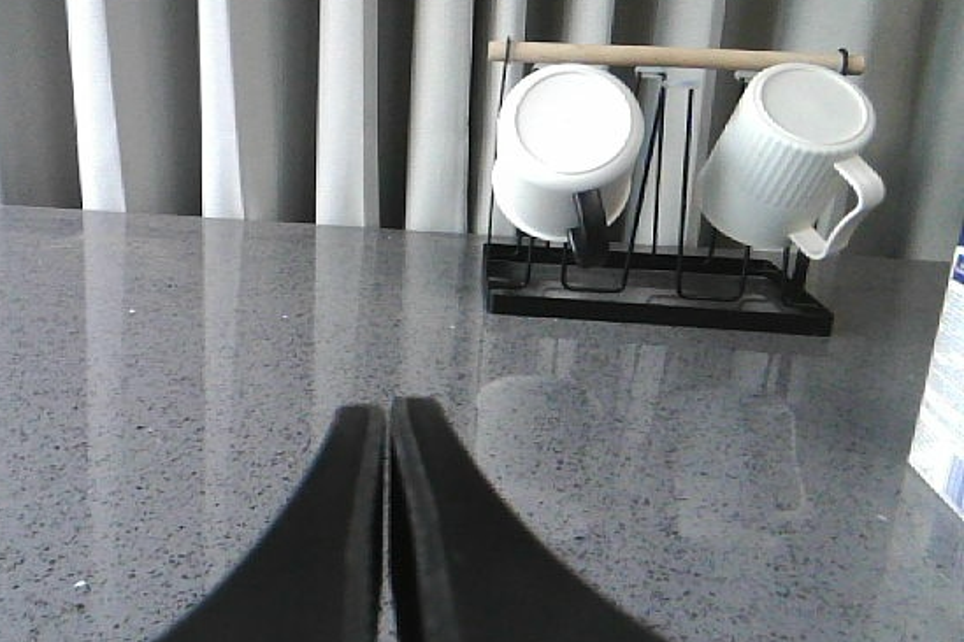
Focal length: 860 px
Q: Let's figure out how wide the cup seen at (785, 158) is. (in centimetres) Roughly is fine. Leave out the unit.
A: 10
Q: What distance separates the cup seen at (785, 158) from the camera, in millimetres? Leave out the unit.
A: 514
